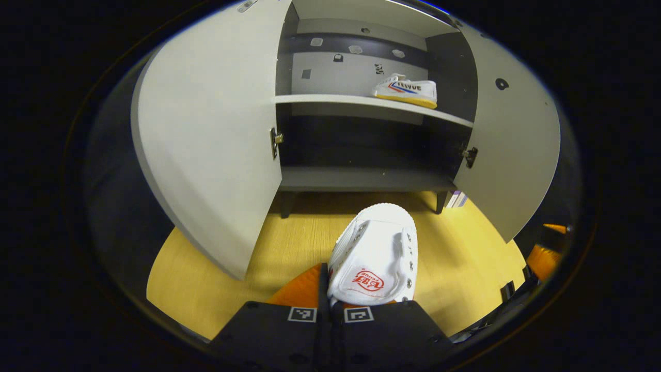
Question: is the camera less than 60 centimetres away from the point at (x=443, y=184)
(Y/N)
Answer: Y

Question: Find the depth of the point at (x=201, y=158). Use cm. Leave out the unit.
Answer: 10.6

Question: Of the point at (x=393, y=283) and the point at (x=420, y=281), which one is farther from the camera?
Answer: point at (x=420, y=281)

